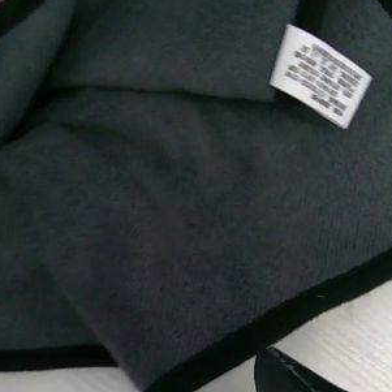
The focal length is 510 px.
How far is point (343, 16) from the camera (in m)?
0.194
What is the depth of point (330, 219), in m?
0.189
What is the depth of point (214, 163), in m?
0.193
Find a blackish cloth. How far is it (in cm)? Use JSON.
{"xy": [206, 202], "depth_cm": 19.2}
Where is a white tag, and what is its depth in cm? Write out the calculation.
Pixel: (319, 74)
Opposite edges: (279, 52), (360, 102)
Span in pixels = √((360 - 279)² + (102 - 52)²) = 95 px
Real span ≈ 3.4 cm
Depth = focal length · real span / span in pixels = 510 · 3.4 / 95 = 18.3 cm
